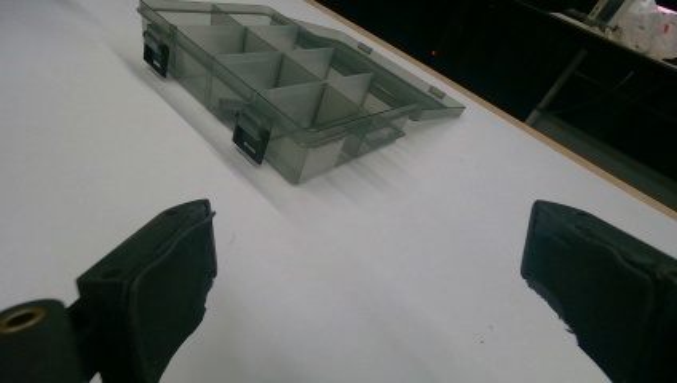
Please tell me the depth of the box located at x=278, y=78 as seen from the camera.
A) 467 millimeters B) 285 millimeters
B
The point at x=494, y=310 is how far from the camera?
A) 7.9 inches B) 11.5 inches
A
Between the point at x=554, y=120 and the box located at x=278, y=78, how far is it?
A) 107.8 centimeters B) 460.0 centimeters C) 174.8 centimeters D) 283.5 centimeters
C
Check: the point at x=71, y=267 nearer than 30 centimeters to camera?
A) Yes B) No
A
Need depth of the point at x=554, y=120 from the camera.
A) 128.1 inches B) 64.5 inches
B
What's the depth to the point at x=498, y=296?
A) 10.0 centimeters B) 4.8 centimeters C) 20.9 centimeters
C
